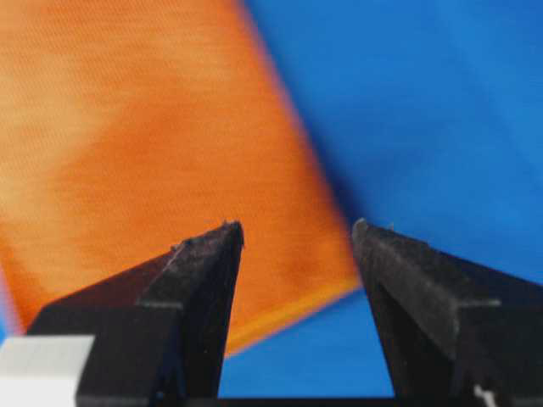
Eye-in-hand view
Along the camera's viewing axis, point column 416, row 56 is 244 mm out.
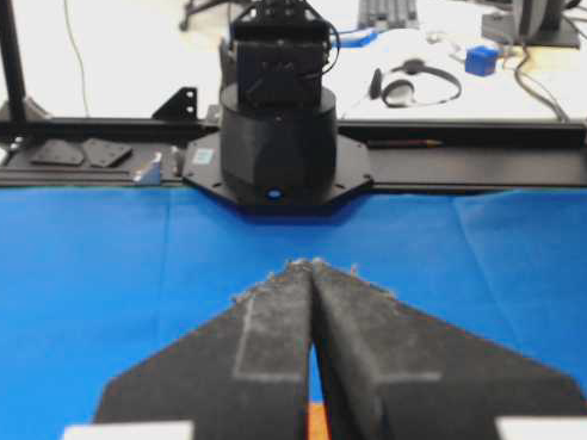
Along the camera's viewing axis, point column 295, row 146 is 698 mm out.
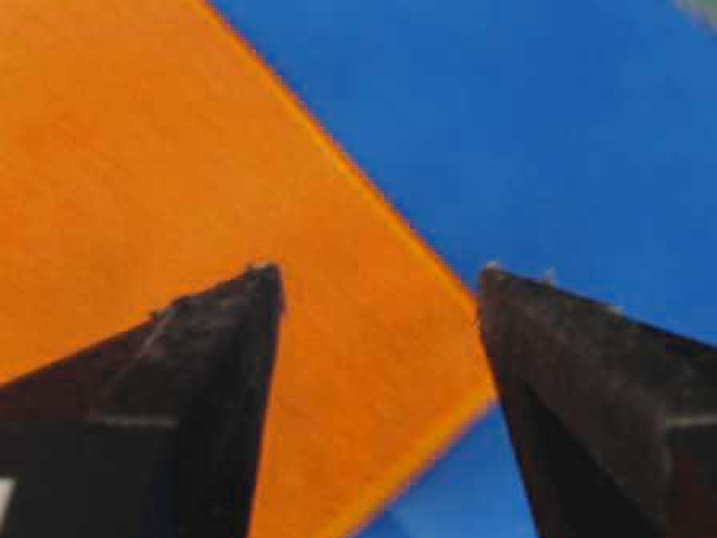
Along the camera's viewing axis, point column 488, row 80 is 311 mm out.
